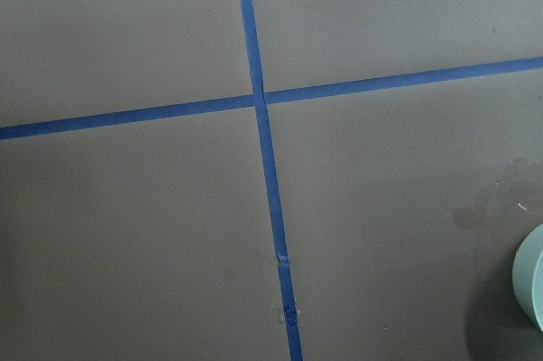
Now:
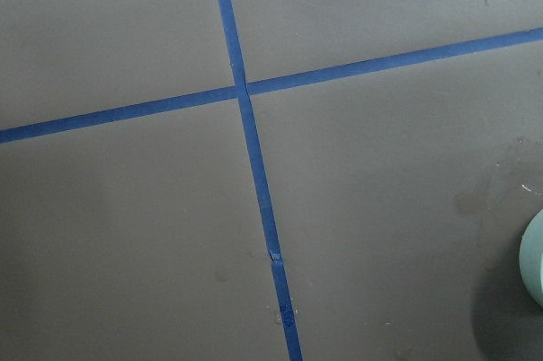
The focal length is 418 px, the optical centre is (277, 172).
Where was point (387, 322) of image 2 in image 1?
[385, 327]
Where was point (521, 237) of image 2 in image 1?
[515, 253]
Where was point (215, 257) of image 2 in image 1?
[225, 256]
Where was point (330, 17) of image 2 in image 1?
[346, 35]
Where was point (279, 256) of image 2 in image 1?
[285, 258]
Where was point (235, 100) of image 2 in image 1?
[253, 108]
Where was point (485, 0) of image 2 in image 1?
[493, 27]
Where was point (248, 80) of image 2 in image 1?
[266, 90]
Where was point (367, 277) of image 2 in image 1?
[368, 283]
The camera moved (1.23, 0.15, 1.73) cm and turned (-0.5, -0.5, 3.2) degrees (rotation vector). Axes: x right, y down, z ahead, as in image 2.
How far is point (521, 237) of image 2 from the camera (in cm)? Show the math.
Match in image 1: (515, 253)
Lens distortion: small
Corrected for the turn = (515, 253) rotated by (0.5, 0.5, -3.2) degrees = (524, 236)
Parallax in x = 524 − 521 = 3 px, too small to triangulate
Estimated depth ≈ 33.4 cm
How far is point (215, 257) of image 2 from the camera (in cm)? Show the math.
Match in image 1: (225, 256)
Lens distortion: small
Corrected for the turn = (225, 256) rotated by (0.5, 0.5, -3.2) degrees = (233, 255)
Parallax in x = 233 − 215 = 18 px
Pixels from centre = 233 − 277 = -44 px
Depth = (focal length × move right − pixels from centre × move ahead) ÷ parallax = (418 × 1.23 − (-44) × 1.73) ÷ 18 = (514.14 − (-76.12)) ÷ 18 = 590.26 ÷ 18 = 32.8 cm
